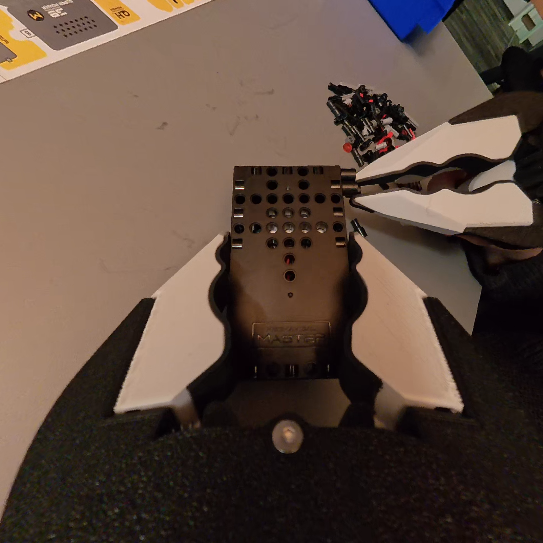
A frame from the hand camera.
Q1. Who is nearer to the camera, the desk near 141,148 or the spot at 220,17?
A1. Weighing the desk near 141,148 against the spot at 220,17 for camera distance, the nearer is the desk near 141,148.

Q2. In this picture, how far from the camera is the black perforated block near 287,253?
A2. The distance between the lens and the black perforated block near 287,253 is 12.9 cm.

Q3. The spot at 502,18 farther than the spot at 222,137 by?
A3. The additional distance from the camera to the spot at 502,18, beyond the spot at 222,137, is 369.8 cm.

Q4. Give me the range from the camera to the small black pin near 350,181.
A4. Relative to the camera, the small black pin near 350,181 sits at a depth of 15.2 cm.

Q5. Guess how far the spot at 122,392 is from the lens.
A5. The distance from the camera to the spot at 122,392 is 6.7 cm.

